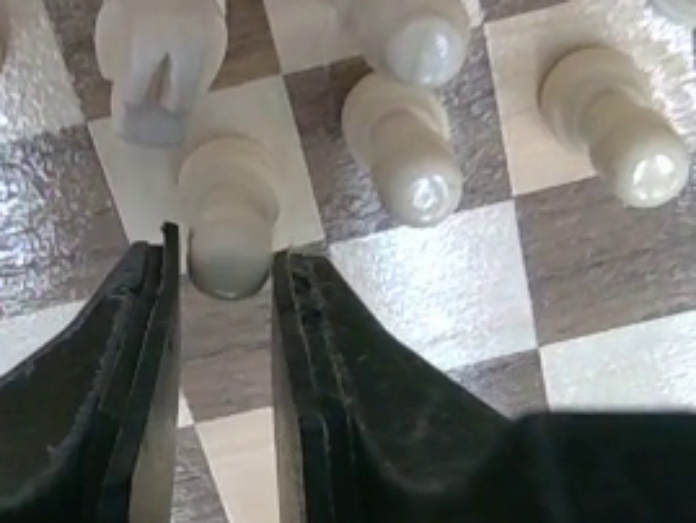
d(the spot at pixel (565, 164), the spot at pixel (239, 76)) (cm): 5.3
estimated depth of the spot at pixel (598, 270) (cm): 17.3
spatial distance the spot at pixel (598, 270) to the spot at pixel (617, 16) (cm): 4.4
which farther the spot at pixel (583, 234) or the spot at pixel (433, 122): spot at pixel (583, 234)
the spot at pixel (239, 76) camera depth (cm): 14.8
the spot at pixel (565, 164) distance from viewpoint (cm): 16.2
